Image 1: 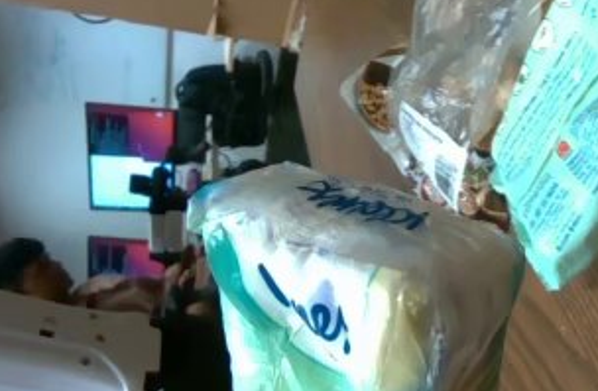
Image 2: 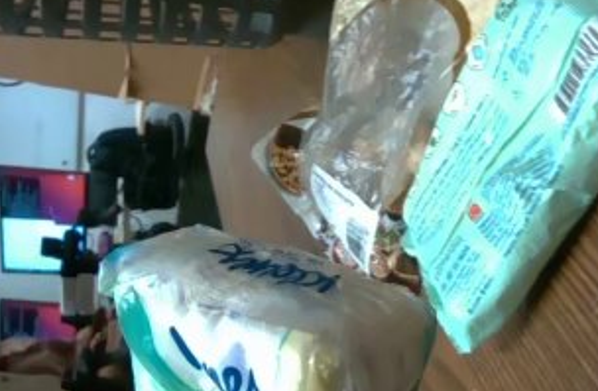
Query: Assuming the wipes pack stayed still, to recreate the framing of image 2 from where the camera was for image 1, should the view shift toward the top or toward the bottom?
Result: toward the top
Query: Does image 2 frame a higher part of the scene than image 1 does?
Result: yes
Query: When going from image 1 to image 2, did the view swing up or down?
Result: up
